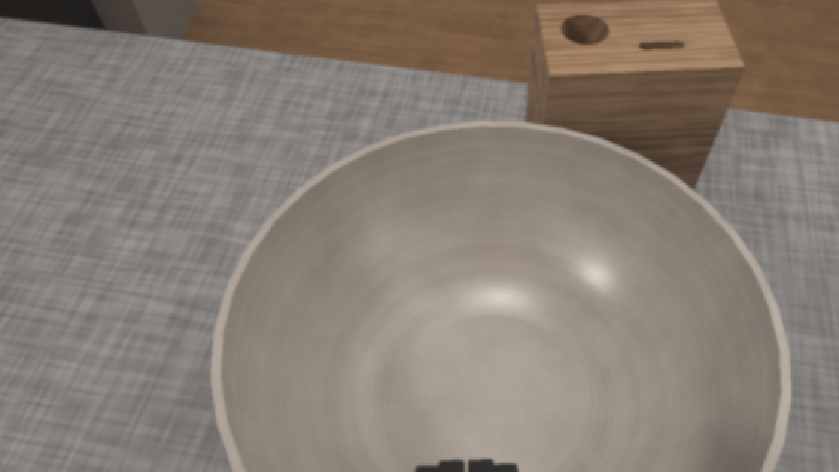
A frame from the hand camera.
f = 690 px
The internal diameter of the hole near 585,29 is 0.020 m.
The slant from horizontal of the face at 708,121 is 90 deg.
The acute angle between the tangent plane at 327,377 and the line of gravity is 47 deg.
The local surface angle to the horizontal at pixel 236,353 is 79 deg.
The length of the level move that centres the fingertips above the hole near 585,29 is 0.209 m.
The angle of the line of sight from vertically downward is 38 deg.
